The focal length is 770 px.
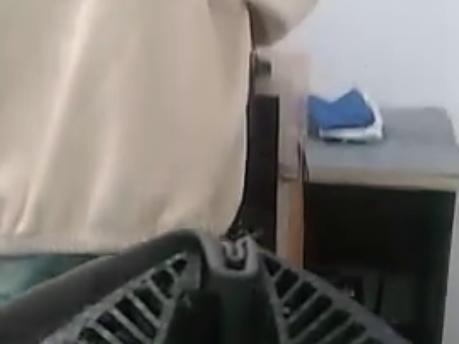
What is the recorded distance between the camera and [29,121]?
0.98m

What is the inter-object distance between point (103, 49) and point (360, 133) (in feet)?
2.46

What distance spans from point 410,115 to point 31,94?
960mm

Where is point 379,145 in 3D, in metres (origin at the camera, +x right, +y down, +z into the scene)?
(0.295, -0.052, 1.509)

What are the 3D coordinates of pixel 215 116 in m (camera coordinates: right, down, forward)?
(-0.018, -0.072, 1.007)

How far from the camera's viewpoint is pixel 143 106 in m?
0.97

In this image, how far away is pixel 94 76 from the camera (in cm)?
94.8

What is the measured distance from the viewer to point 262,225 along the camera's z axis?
1231 mm

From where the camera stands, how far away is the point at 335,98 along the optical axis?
1747 millimetres

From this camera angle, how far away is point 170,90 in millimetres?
970

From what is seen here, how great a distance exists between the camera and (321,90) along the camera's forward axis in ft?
5.78

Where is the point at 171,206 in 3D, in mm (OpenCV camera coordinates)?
(-75, 45, 1016)

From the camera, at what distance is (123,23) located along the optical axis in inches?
36.70

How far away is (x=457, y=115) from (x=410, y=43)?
191 millimetres

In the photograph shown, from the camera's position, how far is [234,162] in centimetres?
105.6
